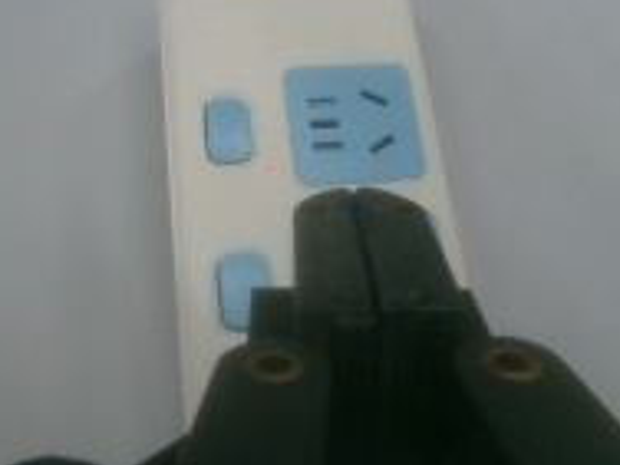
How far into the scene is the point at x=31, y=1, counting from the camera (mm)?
The point at x=31, y=1 lies at roughly 218 mm from the camera.

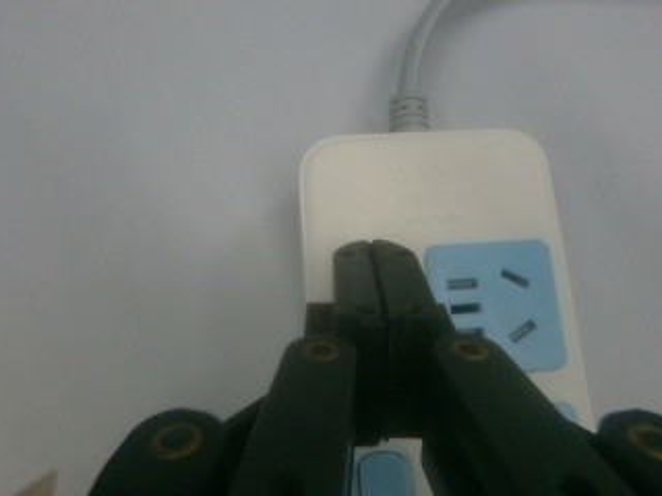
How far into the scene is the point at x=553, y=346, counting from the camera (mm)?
The point at x=553, y=346 lies at roughly 115 mm from the camera.

